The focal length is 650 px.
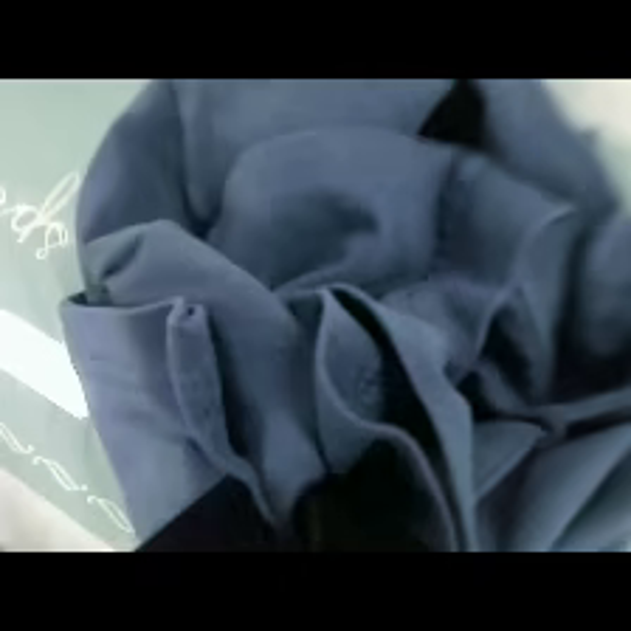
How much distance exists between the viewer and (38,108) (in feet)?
0.994

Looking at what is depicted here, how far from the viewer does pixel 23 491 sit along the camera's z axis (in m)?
0.366

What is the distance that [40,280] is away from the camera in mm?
322
